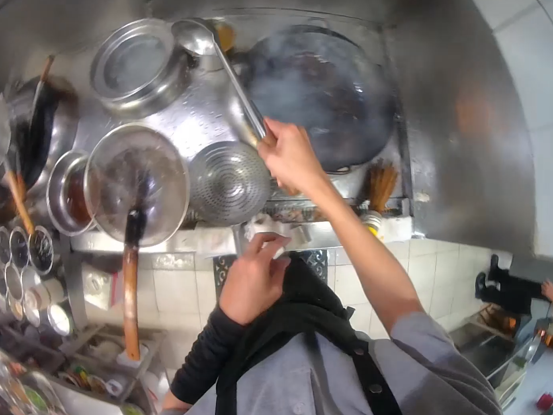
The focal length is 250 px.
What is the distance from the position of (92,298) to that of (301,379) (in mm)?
1498

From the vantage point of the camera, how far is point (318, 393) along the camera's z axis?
0.627ft

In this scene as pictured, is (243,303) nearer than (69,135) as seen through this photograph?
Yes

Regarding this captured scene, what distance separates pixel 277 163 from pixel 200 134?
516mm

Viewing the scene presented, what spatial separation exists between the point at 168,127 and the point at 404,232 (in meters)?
0.891

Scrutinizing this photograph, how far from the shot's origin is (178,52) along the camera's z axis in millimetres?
629

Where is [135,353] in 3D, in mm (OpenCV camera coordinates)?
(-403, 417, 522)

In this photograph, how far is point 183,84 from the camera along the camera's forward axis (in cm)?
68.7

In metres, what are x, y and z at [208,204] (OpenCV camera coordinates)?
(-0.203, -0.009, 0.714)

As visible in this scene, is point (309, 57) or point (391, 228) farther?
point (391, 228)

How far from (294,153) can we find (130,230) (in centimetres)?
44.1

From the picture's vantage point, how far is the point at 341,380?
20.8 centimetres

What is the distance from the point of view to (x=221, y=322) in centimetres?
32.6

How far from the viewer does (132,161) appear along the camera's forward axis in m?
0.536

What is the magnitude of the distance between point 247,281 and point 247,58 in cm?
62.6

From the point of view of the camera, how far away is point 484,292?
1.698 m

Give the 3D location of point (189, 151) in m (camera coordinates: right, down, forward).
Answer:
(-0.291, -0.188, 0.765)

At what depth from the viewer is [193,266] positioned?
1.505 m

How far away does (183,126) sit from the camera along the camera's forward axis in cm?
75.5

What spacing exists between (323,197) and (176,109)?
66.0 cm
